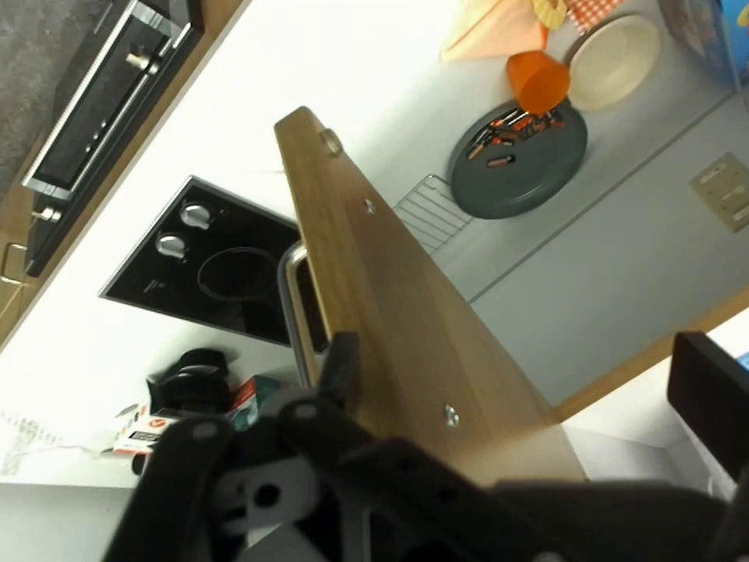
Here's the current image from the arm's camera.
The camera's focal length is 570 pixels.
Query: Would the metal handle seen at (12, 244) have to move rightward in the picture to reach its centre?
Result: yes
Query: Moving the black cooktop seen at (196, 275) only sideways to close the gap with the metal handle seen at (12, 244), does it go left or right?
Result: left
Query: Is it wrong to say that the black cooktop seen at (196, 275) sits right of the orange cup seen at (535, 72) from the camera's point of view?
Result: yes
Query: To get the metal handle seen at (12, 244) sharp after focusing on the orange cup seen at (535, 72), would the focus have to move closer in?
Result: no
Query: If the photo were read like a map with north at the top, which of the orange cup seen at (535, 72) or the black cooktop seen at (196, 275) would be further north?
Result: the orange cup
